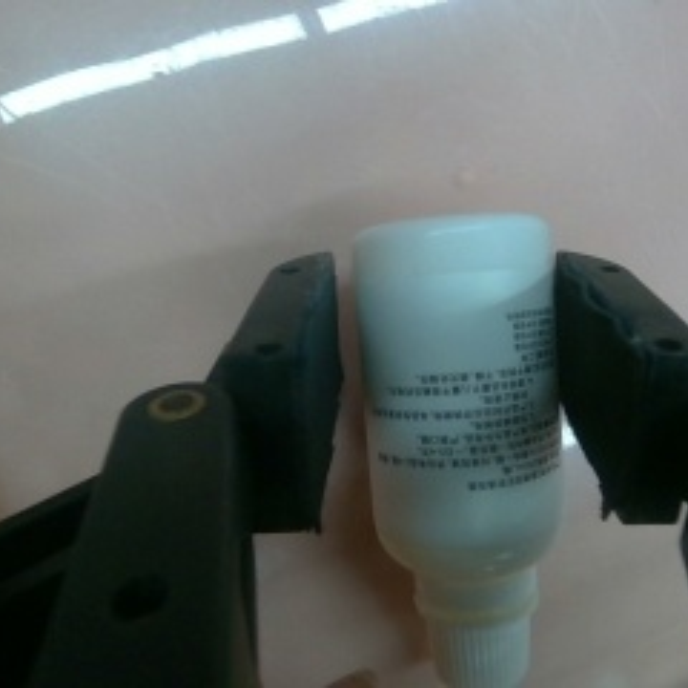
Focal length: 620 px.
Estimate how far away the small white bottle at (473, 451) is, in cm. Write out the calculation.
Real size ≈ 2.9 cm
Opposite edges: (371, 455), (560, 448)
Size in pixels = √((560 − 371)² + (455 − 448)²) = 189 px
Distance = focal length × real size ÷ size in pixels = 620 × 2.9 ÷ 189 = 9.5 cm
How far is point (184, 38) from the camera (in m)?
0.105
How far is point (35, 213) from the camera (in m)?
0.104
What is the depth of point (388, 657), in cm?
12.2
